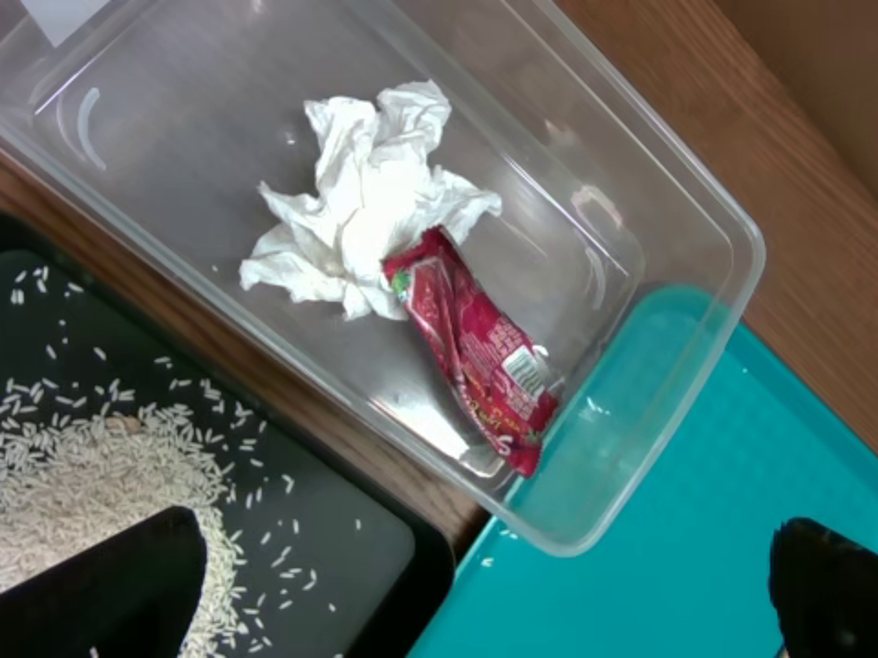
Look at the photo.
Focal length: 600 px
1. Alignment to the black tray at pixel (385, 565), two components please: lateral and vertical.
Getting the TCP in line with the black tray takes 5.6 centimeters left and 18.0 centimeters down.
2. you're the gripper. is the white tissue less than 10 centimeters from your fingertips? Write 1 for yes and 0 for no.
0
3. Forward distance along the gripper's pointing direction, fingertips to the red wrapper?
For the fingertips to be even with the red wrapper, the arm must advance 20.7 centimeters.
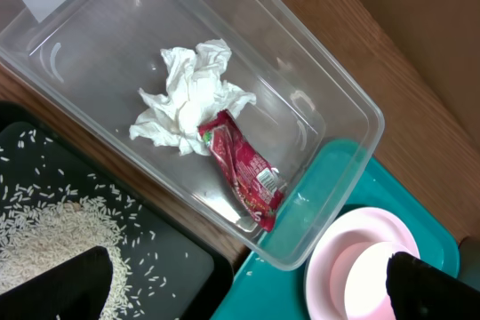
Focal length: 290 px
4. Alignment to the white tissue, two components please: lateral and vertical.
Getting the TCP in line with the white tissue takes 4.7 centimeters left and 0.6 centimeters up.
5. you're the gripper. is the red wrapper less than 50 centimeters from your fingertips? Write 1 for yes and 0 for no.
1
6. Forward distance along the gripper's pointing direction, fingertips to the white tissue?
For the fingertips to be even with the white tissue, the arm must advance 20.5 centimeters.
